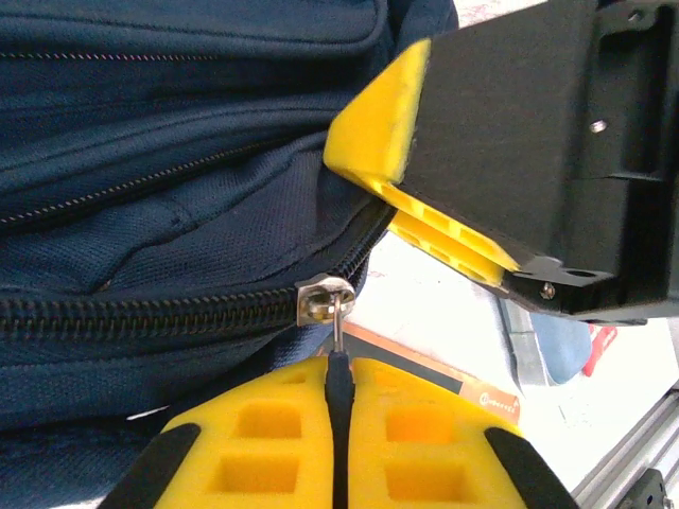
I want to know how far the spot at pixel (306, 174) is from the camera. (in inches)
4.7 inches
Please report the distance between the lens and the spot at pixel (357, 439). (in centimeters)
6.1 centimeters
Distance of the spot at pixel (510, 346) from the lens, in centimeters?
34.3 centimeters
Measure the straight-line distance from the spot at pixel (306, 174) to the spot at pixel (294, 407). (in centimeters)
6.8 centimeters
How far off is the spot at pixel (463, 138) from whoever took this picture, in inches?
3.5 inches
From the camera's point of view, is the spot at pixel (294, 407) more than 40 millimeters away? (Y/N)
Y
